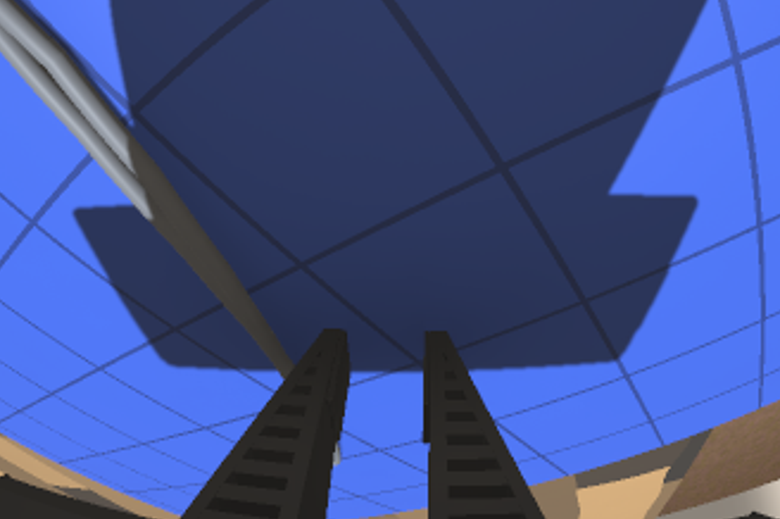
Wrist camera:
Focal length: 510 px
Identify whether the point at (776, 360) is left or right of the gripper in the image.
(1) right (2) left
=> (1) right
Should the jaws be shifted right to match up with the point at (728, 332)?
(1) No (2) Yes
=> (2) Yes
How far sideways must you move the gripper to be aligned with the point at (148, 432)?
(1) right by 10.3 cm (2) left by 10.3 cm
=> (2) left by 10.3 cm
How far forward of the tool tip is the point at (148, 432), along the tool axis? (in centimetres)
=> 1.4 cm
